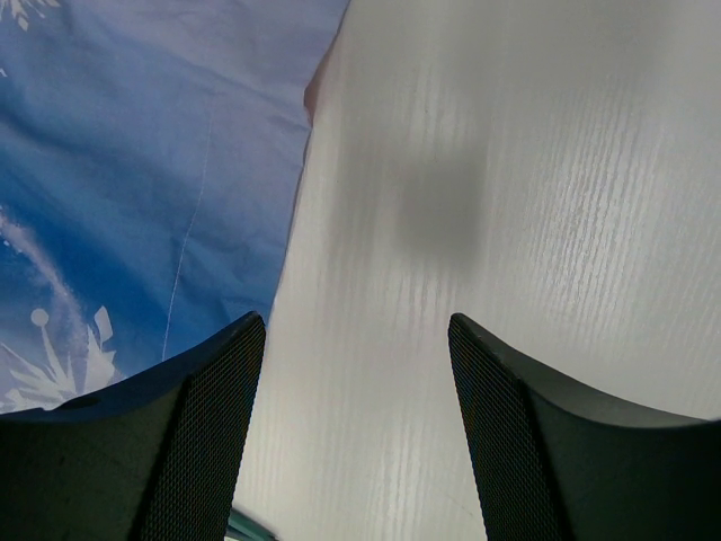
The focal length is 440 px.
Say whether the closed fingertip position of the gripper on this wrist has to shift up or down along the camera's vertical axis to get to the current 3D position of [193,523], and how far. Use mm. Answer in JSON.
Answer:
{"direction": "down", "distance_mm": 34}

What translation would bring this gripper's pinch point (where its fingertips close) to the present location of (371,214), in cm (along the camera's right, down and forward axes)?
(0.7, -4.2, 4.7)

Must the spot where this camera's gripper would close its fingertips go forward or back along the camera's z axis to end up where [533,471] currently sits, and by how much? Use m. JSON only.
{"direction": "back", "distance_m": 0.071}

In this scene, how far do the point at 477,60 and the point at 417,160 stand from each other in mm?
43

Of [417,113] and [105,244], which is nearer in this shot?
[417,113]

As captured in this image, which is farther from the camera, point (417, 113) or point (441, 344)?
point (441, 344)

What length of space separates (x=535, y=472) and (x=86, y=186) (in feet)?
0.751

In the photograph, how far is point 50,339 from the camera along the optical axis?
0.263 metres

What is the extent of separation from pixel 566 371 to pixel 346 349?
10.4 centimetres

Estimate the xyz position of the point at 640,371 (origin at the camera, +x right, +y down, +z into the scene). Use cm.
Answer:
(12.2, 4.5, 19.2)

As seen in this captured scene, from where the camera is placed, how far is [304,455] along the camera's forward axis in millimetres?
254

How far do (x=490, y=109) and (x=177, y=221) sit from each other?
0.150 metres

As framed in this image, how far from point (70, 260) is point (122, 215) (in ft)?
0.163

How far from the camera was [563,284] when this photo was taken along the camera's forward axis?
0.615ft

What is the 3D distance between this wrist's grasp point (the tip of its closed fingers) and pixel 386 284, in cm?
6.0

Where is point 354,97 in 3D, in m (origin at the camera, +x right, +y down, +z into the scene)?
(-0.003, -0.070, 0.179)

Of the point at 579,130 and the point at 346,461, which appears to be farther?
the point at 346,461

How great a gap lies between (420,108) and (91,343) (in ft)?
0.747

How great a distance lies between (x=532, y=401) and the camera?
3.12 inches

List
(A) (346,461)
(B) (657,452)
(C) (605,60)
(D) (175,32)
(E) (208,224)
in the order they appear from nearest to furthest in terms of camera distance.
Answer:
(B) (657,452), (C) (605,60), (D) (175,32), (E) (208,224), (A) (346,461)

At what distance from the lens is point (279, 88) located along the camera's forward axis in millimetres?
180

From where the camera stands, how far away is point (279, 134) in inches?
7.34

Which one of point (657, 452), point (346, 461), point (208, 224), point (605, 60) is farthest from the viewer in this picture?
point (346, 461)

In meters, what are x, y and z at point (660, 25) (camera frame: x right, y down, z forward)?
(0.103, -0.084, 0.150)

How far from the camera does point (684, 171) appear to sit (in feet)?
0.536

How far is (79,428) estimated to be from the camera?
54mm

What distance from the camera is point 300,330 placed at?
0.226m
